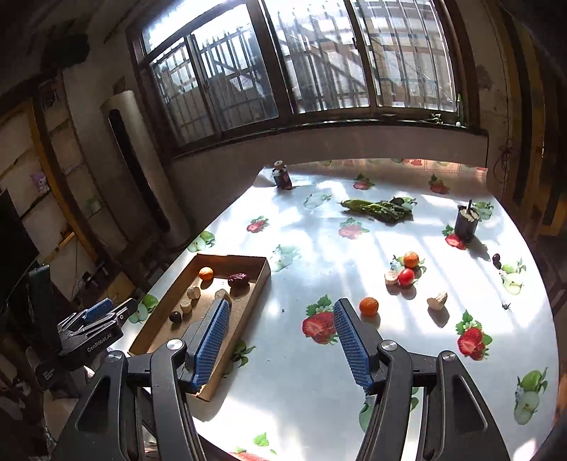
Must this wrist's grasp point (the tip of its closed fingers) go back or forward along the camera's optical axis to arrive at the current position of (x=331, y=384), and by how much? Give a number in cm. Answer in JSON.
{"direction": "forward", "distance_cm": 12.2}

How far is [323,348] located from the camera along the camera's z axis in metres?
0.300

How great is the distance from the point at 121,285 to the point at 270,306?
1731 mm

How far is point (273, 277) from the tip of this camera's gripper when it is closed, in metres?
0.321

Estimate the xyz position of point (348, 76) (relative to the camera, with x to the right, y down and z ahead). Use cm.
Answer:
(43.6, -107.7, 102.7)

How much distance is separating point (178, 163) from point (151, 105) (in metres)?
0.718

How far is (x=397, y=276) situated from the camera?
0.344 meters

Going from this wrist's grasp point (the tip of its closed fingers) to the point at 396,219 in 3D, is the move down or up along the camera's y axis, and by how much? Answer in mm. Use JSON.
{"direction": "up", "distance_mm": 100}

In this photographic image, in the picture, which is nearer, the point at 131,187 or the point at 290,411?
the point at 290,411

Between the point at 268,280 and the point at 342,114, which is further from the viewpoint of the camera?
the point at 342,114

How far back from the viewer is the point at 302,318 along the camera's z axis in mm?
352

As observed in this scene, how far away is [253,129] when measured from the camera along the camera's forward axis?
152.0 cm

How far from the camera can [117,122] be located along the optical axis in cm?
125.9

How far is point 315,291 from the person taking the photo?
15.37 inches

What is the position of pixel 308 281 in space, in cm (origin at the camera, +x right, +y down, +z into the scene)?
(5.5, 7.0, 41.5)

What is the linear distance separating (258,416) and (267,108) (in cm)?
175.2

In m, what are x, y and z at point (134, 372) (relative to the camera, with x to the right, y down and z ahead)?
(-0.055, 0.048, 0.057)

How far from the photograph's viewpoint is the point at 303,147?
1340 millimetres

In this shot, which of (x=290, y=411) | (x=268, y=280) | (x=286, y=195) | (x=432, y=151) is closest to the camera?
(x=290, y=411)

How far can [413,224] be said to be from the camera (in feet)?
1.504

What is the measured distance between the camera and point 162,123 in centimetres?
171.0

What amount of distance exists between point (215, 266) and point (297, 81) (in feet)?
4.516

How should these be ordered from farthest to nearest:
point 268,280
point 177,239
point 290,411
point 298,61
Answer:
point 177,239 → point 298,61 → point 268,280 → point 290,411

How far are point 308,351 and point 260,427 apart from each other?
140 millimetres

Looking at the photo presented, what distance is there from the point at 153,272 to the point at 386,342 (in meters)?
2.118

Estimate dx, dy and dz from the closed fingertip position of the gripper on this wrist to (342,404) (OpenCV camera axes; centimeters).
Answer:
(8.2, 17.5, 9.4)
